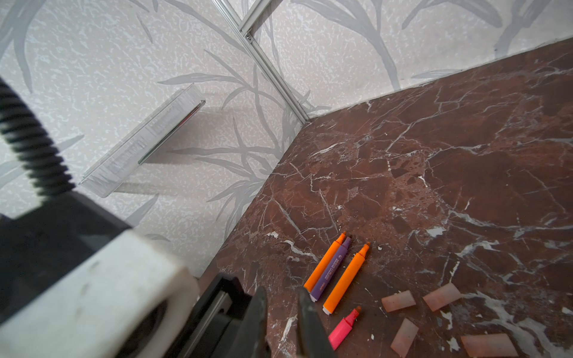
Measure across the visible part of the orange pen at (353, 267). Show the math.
Real span: about 12.3 cm
Opposite edges: (325, 313), (369, 242)
Span in pixels = sqrt((369 - 325)^2 + (313 - 242)^2) = 84 px
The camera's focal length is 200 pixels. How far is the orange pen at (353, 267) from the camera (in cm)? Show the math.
Distance from the camera = focal length * real span / span in pixels = 200 * 12.3 / 84 = 29.3 cm
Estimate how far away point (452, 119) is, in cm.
37.7
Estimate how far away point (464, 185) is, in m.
0.295
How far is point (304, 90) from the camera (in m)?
0.791
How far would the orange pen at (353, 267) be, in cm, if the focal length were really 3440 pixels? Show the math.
Distance from the camera = focal length * real span / span in pixels = 3440 * 12.3 / 84 = 503.7 cm
